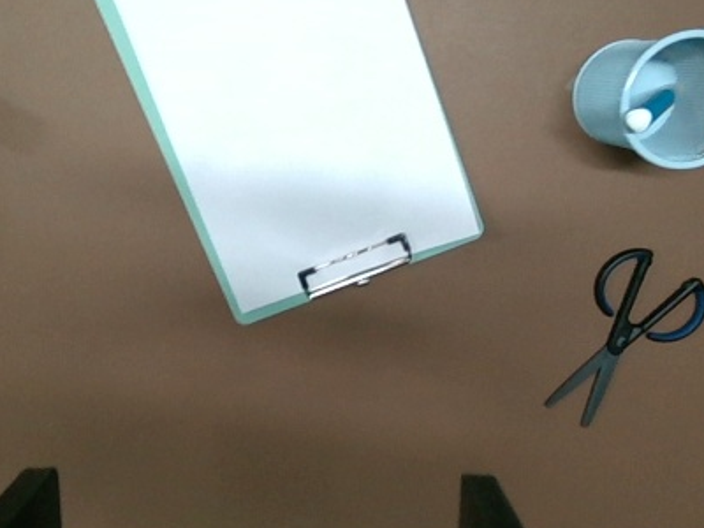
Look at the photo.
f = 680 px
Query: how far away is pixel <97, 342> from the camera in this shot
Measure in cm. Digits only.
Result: 58.2
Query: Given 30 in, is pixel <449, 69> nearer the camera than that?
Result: Yes.
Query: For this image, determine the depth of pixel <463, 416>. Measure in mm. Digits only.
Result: 611
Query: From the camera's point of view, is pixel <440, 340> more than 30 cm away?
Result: Yes.
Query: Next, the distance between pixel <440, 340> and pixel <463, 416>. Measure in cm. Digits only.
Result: 7.4
